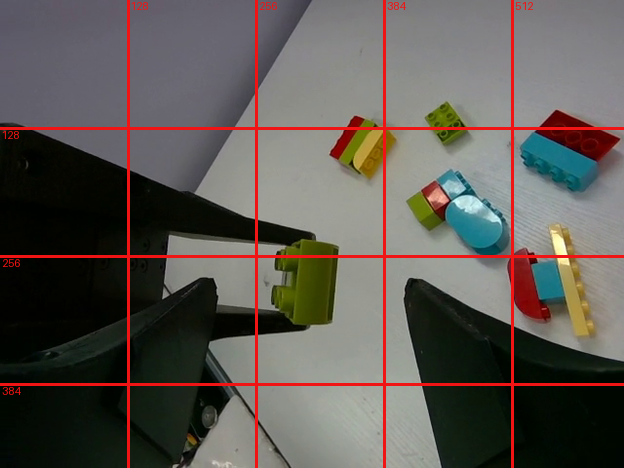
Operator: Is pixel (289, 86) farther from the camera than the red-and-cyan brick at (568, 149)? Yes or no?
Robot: yes
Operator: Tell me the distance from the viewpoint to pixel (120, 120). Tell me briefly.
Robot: Approximately 0.646 m.
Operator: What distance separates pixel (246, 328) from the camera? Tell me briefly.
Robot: Depth: 0.160 m.
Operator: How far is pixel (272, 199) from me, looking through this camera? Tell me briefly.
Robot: It's about 0.604 m away.
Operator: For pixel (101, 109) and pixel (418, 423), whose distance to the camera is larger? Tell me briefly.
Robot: It's pixel (101, 109).
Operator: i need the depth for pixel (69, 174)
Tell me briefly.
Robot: 0.124 m.
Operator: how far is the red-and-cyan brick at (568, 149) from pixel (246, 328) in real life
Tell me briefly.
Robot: Approximately 0.340 m.
